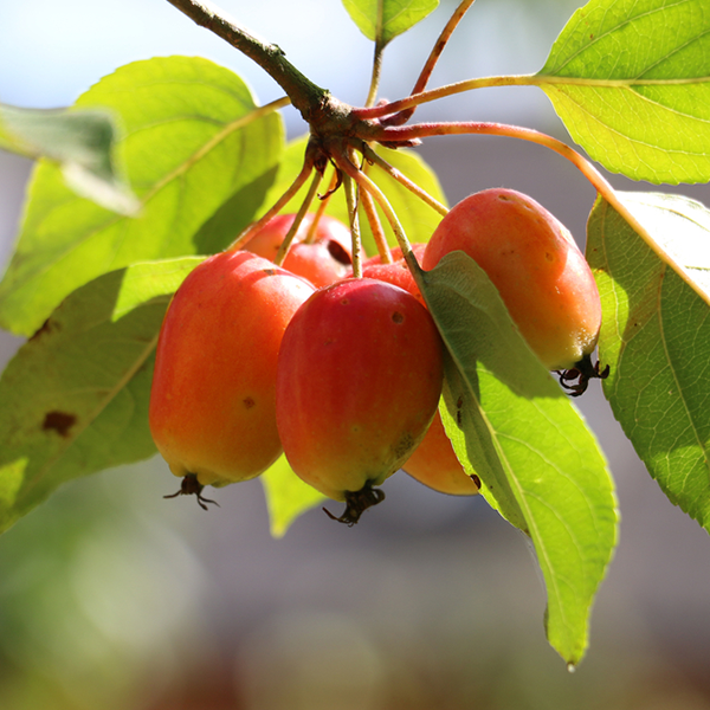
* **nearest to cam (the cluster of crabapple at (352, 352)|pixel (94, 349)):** The cluster of crabapple at (352, 352)
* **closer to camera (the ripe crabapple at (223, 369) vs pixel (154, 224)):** The ripe crabapple at (223, 369)
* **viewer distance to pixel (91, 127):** 10.5 centimeters
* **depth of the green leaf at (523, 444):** 13.7 centimeters
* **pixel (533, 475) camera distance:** 13.8 centimeters
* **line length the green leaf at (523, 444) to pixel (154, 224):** 9.7 centimeters
